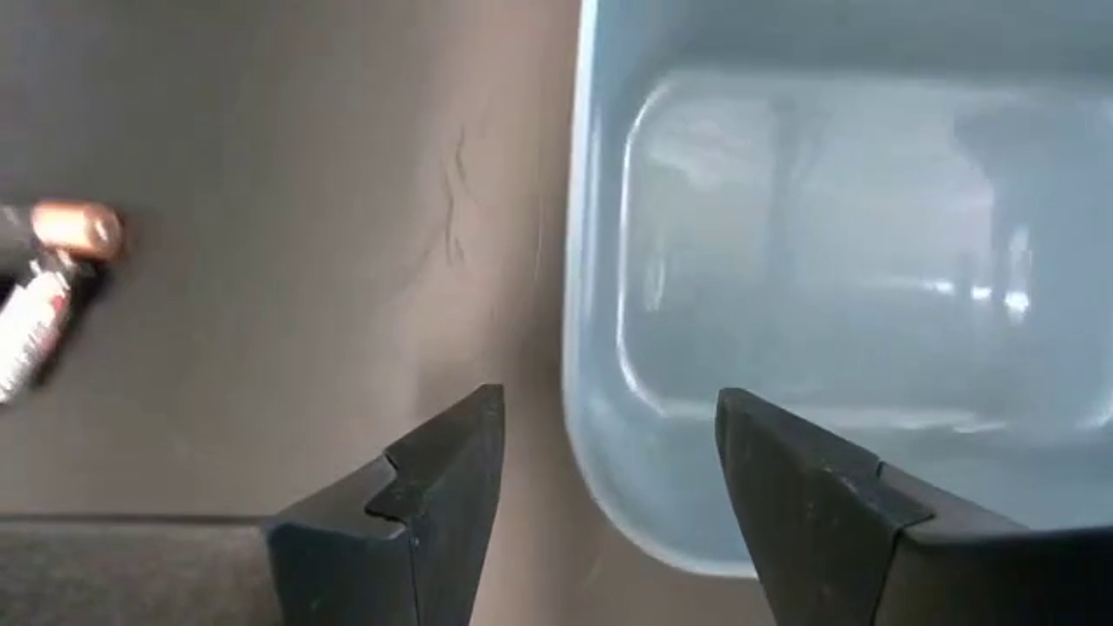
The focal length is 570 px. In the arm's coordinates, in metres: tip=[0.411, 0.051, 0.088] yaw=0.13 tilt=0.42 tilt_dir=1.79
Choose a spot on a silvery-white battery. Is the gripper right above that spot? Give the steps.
Silvery-white battery: at (37, 306)
Where the gripper would land: (602, 394)
Offset right in the image ≈ -0.178 m
Offset up in the image ≈ 0.027 m
Image right, in the arm's axes = (cos(yaw), sin(yaw)) = (cos(0.13), sin(0.13)) = (0.992, 0.130)
Image up, in the arm's axes = (-sin(yaw), cos(yaw)) = (-0.130, 0.992)
Move = offset right · image right + offset up · image up = -0.178 · (0.992, 0.130) + 0.027 · (-0.130, 0.992) = (-0.180, 0.004) m
Target = tip + move = (0.411, 0.051) + (-0.180, 0.004) = (0.231, 0.055) m
Length of the move = √((-0.180)² + 0.004²) = 0.180 m
Lined up (within 0.02 m)? 0.180 ≥ 0.02, so no
